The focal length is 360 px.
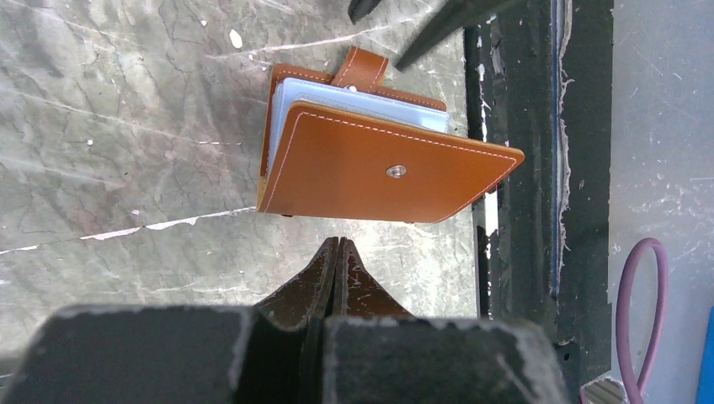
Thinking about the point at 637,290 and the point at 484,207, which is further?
the point at 637,290

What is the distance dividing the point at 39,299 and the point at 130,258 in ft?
0.133

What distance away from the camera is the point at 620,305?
0.268 m

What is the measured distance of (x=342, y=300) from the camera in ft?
0.275

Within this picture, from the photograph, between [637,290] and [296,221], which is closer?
[296,221]

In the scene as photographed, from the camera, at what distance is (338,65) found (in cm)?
19.7

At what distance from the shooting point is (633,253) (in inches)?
11.27

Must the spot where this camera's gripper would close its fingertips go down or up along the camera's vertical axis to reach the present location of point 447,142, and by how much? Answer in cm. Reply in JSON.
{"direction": "up", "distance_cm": 4.2}

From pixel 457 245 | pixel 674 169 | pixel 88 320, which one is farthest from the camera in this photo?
pixel 674 169

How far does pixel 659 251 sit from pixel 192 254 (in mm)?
367

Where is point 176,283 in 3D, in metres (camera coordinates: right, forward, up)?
(-0.092, 0.185, -0.040)

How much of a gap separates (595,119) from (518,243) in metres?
0.108

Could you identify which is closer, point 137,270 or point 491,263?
point 137,270

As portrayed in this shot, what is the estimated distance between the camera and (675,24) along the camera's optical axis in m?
0.282

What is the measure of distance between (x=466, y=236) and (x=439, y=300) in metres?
0.046

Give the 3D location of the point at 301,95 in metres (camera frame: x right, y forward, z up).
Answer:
(-0.025, 0.168, 0.050)

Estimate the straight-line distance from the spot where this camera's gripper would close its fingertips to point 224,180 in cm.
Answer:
7.7

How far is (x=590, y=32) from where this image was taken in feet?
0.821

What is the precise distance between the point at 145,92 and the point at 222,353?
17.3cm

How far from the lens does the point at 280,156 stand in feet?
0.476

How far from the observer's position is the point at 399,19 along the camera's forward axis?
0.205m

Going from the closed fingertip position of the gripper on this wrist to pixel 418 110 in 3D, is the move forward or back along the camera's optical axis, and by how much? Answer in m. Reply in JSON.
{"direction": "forward", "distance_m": 0.036}

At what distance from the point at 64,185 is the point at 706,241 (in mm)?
501

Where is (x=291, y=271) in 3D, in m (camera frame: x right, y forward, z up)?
(-0.036, 0.206, -0.038)

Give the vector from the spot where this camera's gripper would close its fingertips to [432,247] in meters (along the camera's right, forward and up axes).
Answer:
(0.056, 0.088, -0.010)

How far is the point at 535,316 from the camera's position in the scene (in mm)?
278

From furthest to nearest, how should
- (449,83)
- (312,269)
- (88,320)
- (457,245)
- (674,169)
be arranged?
(674,169) > (457,245) > (449,83) > (312,269) > (88,320)
